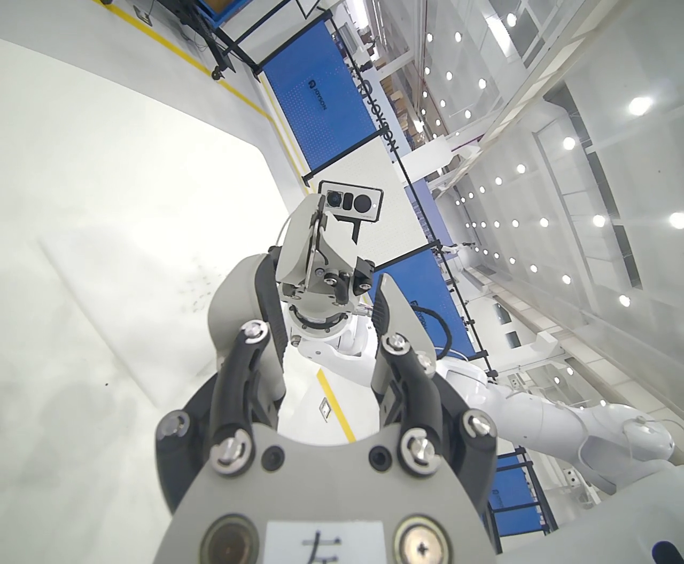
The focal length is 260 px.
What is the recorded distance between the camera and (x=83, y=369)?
214mm

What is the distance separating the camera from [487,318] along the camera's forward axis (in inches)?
262.61

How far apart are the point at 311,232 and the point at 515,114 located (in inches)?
281.73

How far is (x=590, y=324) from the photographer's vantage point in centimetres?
534.4

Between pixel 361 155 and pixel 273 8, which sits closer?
pixel 273 8

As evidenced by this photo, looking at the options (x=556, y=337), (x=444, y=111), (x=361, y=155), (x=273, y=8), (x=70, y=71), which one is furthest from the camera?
(x=444, y=111)

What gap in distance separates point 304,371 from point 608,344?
724.0 centimetres

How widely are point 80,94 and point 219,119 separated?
1974 mm

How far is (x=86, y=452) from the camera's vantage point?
0.640 feet

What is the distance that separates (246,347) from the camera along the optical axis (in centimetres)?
8.4

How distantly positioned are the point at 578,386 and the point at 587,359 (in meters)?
0.778

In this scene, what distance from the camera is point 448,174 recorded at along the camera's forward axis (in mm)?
7334

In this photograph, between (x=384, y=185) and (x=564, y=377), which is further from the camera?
(x=564, y=377)

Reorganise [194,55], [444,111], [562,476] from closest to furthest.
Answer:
1. [194,55]
2. [562,476]
3. [444,111]

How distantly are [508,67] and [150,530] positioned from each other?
23.767ft

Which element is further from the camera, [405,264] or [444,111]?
[444,111]

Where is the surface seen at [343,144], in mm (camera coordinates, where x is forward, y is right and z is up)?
(2899, 143, 1586)

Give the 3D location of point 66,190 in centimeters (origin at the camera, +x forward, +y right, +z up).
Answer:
(24.4, -27.3, 9.5)

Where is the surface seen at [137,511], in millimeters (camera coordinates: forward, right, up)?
(210, -176, -208)

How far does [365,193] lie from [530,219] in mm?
7688

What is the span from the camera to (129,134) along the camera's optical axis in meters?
0.334

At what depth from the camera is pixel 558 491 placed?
3.842 meters

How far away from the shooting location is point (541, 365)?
18.273ft
